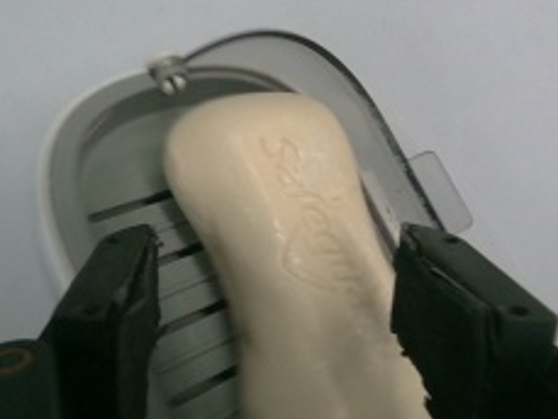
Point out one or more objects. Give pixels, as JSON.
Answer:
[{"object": "soap dish", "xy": [84, 164]}]

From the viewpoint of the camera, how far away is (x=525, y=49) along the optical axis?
224 millimetres

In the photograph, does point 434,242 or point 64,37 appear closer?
point 434,242

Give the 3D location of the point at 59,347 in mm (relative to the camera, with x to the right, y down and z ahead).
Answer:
(-29, 18, 67)

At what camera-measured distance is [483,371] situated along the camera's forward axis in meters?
0.073

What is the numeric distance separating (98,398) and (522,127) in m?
0.195

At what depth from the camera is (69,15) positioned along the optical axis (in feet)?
0.623

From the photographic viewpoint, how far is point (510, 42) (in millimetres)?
223

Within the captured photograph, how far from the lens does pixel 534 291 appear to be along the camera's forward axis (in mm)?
194

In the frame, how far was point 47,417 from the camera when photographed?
54 mm

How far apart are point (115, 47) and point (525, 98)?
158 mm

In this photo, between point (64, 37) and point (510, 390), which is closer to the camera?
point (510, 390)

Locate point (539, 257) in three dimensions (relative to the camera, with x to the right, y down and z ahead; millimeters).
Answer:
(93, 17, 199)

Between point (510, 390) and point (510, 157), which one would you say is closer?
point (510, 390)

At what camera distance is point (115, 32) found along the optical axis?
191mm

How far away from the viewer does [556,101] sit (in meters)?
0.220

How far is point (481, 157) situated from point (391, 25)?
2.44 inches

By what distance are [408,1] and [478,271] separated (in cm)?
16.6
